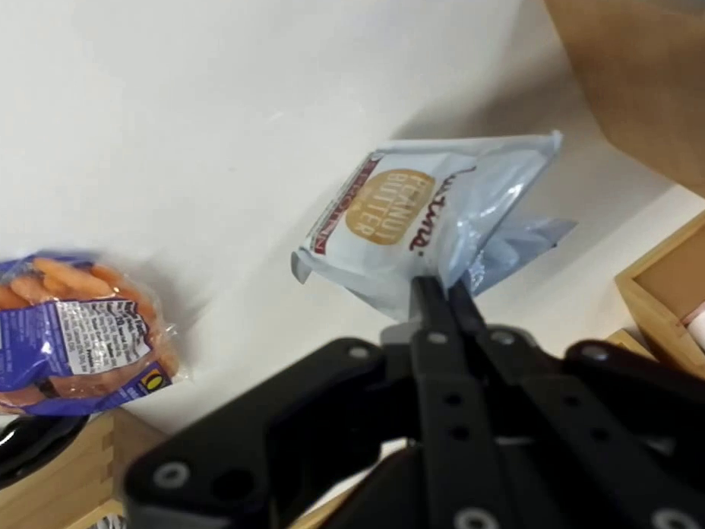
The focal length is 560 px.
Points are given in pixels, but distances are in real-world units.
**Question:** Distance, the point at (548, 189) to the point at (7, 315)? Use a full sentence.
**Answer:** The point at (548, 189) and the point at (7, 315) are 285 mm apart.

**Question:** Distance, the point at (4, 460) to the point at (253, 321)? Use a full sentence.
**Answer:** The point at (4, 460) and the point at (253, 321) are 144 mm apart.

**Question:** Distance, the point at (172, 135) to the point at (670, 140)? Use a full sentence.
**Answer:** The point at (172, 135) and the point at (670, 140) are 220 mm apart.

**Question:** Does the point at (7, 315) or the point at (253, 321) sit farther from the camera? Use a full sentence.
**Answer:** Out of the point at (7, 315) and the point at (253, 321), the one further from the camera is the point at (253, 321).

